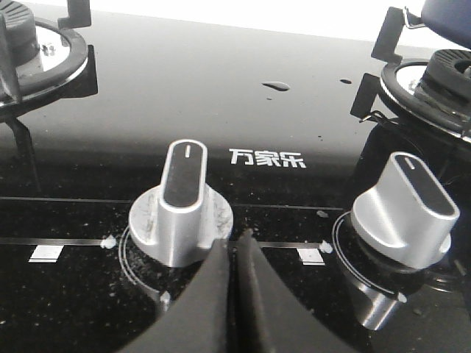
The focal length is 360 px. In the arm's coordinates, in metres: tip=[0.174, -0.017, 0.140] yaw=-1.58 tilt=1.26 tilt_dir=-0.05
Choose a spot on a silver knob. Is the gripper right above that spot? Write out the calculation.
Silver knob: at (182, 206)
Spot straight below the gripper: (221, 319)
Gap right in the image ~ -0.019 m
Gap up in the image ~ 0.017 m
Image right, in the arm's axes = (cos(yaw), sin(yaw)) = (cos(-1.58), sin(-1.58)) = (-0.009, -1.000)
Image up, in the arm's axes = (-sin(yaw), cos(yaw)) = (1.000, -0.009)
Move = gap right * image right + gap up * image up = -0.019 * (-0.009, -1.000) + 0.017 * (1.000, -0.009) = (0.017, 0.019) m
New position = tip + move = (0.174, -0.017) + (0.017, 0.019) = (0.191, 0.002) m
Length of the move = sqrt(0.017**2 + 0.019**2) = 0.025 m
Lined up (within 0.02 m)? 0.025 >= 0.02, so no
